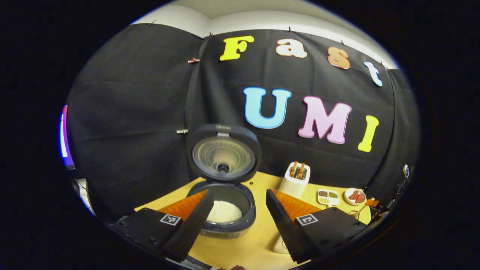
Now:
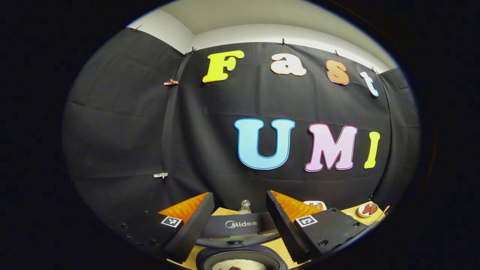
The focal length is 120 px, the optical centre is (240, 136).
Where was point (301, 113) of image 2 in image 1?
[298, 86]
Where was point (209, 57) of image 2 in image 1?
[224, 40]
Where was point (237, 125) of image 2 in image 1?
[246, 92]
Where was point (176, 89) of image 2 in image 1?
[198, 65]
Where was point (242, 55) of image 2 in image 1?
[252, 40]
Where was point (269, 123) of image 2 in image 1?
[270, 92]
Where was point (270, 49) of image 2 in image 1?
[277, 35]
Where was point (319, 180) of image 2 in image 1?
[311, 147]
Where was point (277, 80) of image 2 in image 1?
[280, 60]
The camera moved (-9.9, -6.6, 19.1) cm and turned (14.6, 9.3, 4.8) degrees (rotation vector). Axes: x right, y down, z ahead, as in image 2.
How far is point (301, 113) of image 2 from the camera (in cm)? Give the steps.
Match in image 1: (298, 86)
Lens distortion: too large to triangulate
Estimated depth ≈ 58.3 cm
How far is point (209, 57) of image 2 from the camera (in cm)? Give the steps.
Match in image 1: (224, 40)
Lens distortion: too large to triangulate
Estimated depth ≈ 71.8 cm
